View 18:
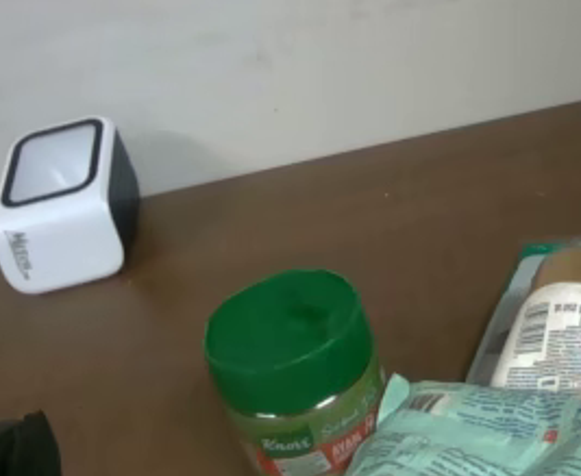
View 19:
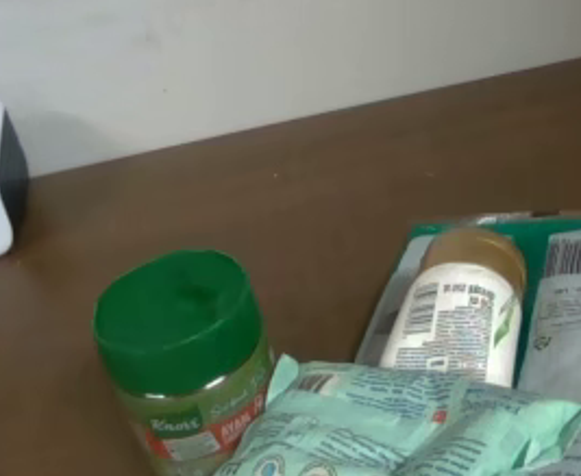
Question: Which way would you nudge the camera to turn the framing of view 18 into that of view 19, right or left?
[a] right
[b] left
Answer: a

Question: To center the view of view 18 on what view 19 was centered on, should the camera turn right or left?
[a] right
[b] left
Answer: a

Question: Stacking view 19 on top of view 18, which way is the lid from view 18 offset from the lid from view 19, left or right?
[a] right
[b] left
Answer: a

